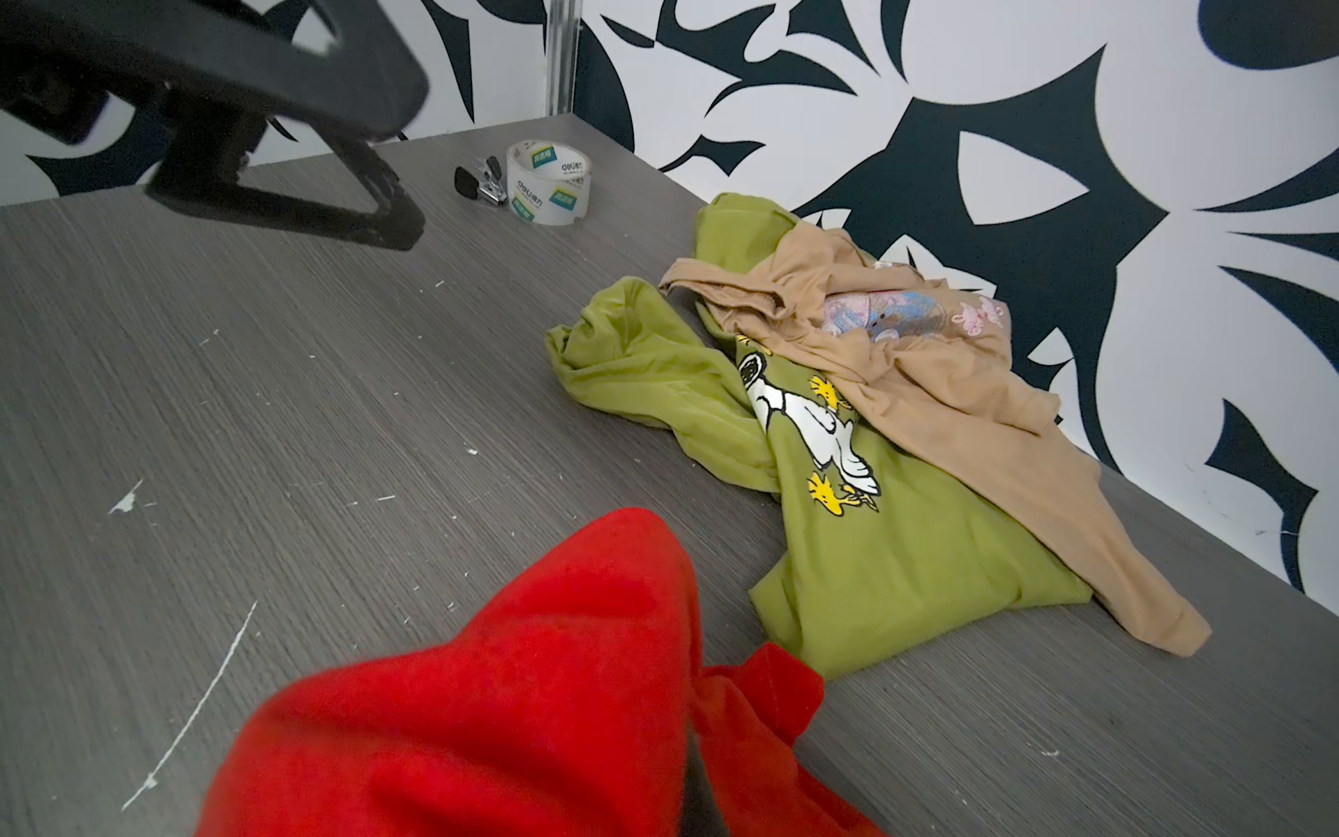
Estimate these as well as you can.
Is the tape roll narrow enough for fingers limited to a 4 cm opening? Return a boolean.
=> False
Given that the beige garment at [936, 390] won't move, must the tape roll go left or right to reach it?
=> Right.
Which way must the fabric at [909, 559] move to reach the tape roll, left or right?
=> Left.
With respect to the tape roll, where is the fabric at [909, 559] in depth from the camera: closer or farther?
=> Closer.
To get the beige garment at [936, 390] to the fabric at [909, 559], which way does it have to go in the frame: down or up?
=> Down.
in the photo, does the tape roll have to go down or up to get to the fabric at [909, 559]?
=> Down.
